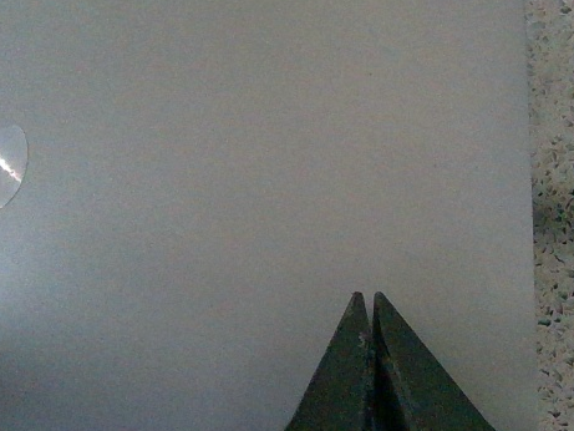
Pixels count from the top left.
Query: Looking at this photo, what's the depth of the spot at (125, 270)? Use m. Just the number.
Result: 0.125
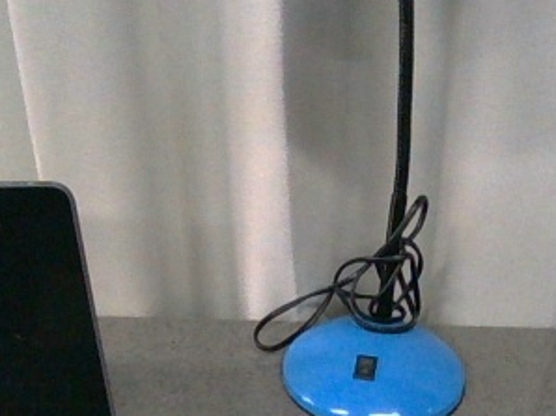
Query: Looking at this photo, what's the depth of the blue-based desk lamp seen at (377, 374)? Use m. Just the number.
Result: 0.526
